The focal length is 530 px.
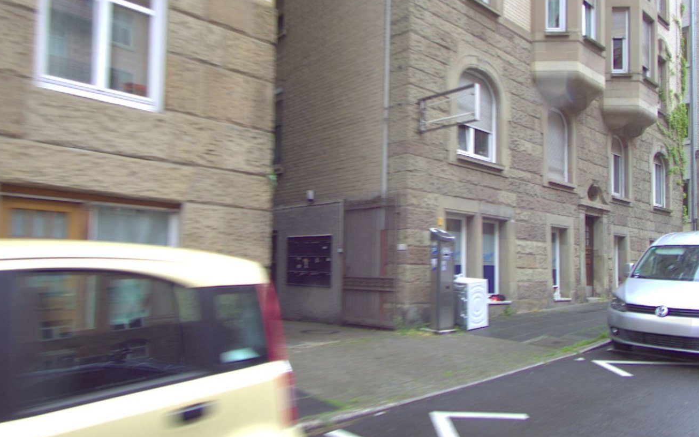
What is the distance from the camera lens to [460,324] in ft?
31.2

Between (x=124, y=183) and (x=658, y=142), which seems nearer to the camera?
(x=124, y=183)

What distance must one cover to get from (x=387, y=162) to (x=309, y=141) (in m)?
2.55

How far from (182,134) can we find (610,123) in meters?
13.2

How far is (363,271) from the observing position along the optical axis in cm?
1019

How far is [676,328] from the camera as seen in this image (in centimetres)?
702

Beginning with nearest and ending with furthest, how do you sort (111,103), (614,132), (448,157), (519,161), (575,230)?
(111,103) → (448,157) → (519,161) → (575,230) → (614,132)

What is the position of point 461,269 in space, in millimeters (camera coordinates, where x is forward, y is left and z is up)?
(10951, -2286, -1015)

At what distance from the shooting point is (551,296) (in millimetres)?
12753

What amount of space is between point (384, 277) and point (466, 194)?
2.46 m

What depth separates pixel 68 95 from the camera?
5.79 m

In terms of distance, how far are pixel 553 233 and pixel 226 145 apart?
9.91 meters

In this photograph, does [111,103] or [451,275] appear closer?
[111,103]

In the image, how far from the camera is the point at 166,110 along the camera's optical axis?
6.54 metres

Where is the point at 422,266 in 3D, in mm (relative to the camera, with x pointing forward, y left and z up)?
(9611, -1301, -836)

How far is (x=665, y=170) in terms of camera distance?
19.3 meters

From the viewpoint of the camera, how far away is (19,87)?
546 cm

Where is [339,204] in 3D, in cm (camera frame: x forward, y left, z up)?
(1086, 21, 27)

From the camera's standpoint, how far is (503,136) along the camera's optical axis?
1177 cm

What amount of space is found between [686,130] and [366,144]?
20.0 m

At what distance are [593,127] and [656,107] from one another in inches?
195

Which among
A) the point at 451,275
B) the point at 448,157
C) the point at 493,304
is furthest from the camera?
the point at 493,304

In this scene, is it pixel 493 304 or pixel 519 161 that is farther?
pixel 519 161
